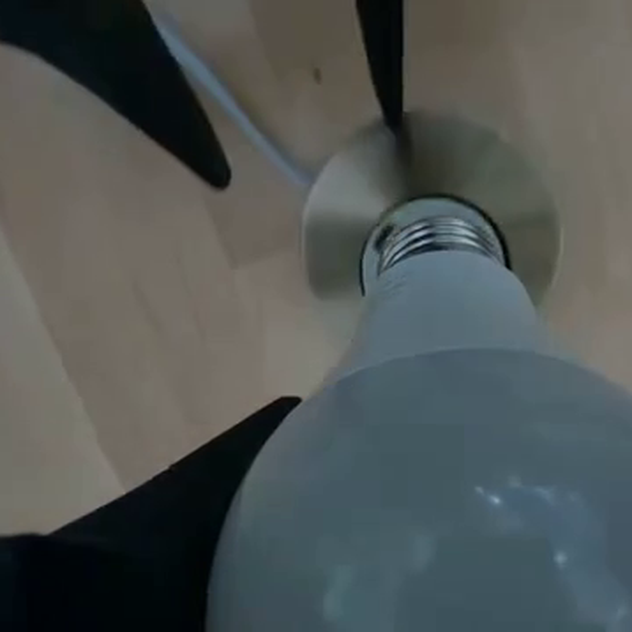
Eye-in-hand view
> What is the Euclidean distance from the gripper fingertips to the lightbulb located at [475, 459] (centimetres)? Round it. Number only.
5
